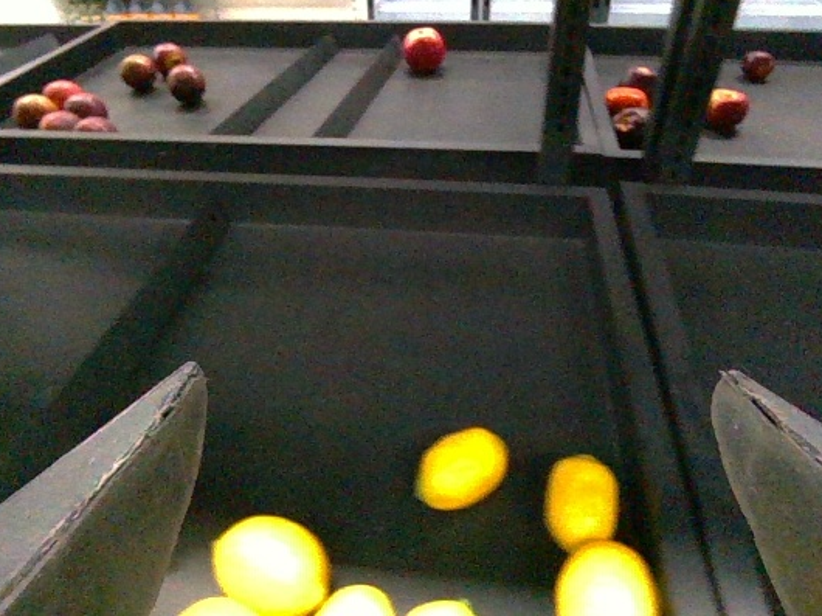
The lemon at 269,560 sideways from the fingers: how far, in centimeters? About 10.7 centimeters left.
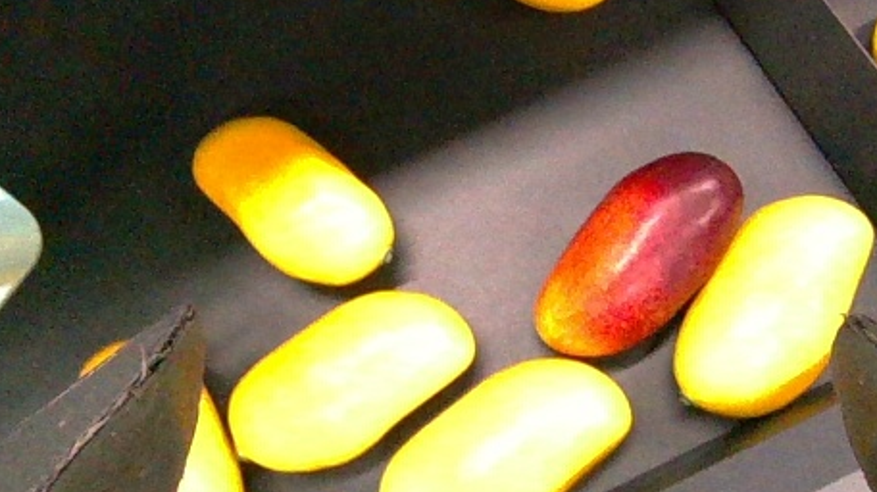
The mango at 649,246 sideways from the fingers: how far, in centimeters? About 8.0 centimeters right.
